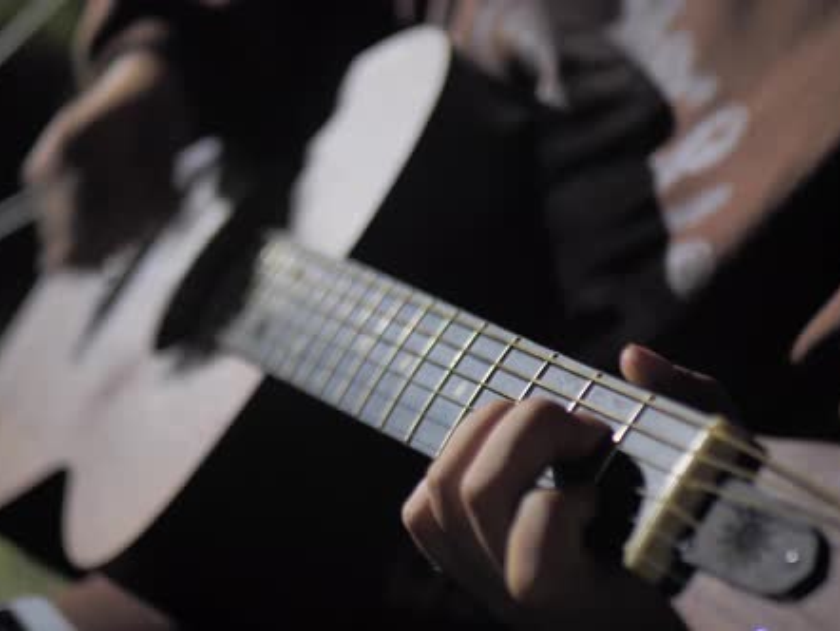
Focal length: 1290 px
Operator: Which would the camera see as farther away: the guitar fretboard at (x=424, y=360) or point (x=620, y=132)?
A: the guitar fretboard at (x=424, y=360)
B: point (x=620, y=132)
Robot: B
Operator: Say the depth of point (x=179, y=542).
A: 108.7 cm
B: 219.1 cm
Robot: A
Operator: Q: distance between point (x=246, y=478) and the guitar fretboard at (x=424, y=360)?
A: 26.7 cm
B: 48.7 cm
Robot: A
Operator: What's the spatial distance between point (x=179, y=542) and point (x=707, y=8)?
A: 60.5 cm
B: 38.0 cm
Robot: A
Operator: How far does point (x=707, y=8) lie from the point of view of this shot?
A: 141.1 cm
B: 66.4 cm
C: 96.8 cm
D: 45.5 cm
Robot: C
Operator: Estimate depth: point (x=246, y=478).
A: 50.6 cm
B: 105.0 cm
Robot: B
